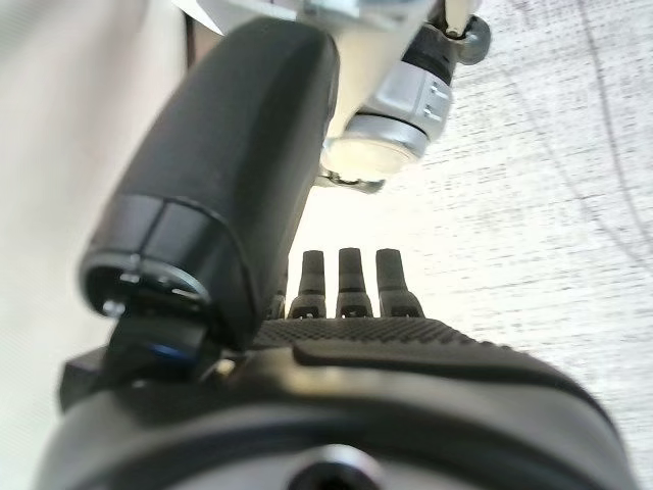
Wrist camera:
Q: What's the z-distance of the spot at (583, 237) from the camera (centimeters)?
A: approximately 49.7 cm
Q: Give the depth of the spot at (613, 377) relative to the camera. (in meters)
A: approximately 0.496 m
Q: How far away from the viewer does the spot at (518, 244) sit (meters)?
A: approximately 0.522 m
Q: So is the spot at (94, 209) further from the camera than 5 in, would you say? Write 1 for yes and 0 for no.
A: 1
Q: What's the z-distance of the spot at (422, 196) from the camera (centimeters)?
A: approximately 55.5 cm
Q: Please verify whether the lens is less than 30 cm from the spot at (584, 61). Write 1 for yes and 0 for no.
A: 0
